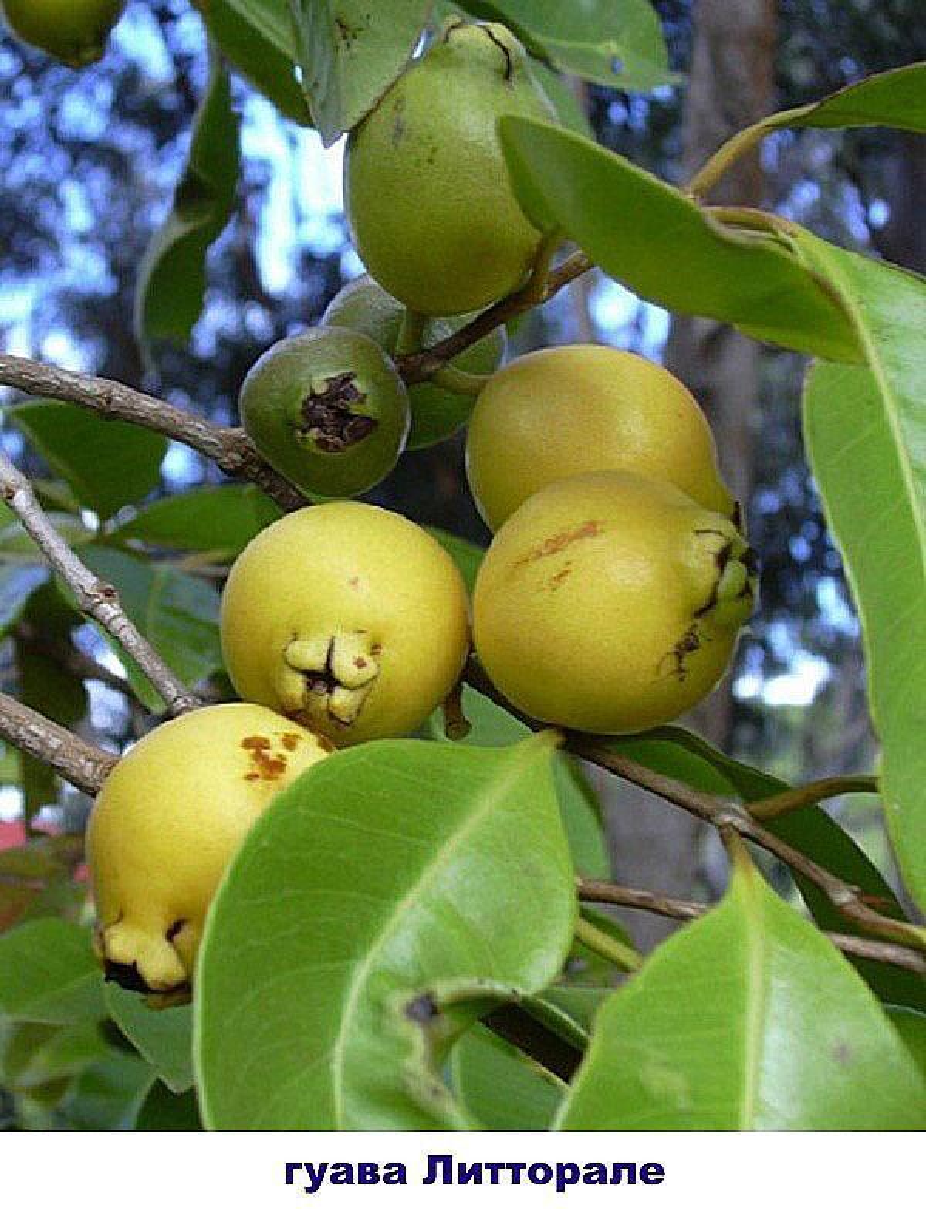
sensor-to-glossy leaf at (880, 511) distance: 30.5 centimeters
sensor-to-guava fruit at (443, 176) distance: 32.9 centimeters
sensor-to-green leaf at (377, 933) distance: 28.8 centimeters
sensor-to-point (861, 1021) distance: 28.2 centimeters
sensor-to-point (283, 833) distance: 28.6 centimeters
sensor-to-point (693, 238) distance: 27.9 centimeters
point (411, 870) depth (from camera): 29.6 centimeters
